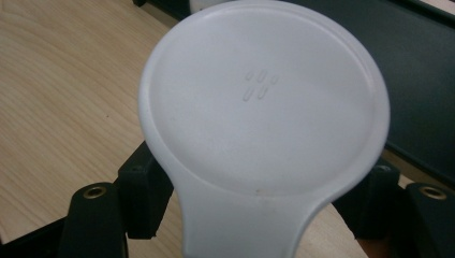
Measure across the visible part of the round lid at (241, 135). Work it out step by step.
True size ≈ 7.1 cm
Edges: (160, 163), (386, 87)
Apparent size = sqrt((386 - 160)^2 + (163 - 87)^2) = 238 px
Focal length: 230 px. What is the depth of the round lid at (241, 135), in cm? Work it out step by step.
Depth = focal length * true size / apparent size = 230 * 7.1 / 238 = 6.9 cm
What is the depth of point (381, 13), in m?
0.264
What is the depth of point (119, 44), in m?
0.244
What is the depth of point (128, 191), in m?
0.069
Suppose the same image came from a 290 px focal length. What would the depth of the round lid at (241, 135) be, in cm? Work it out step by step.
Depth = focal length * true size / apparent size = 290 * 7.1 / 238 = 8.7 cm
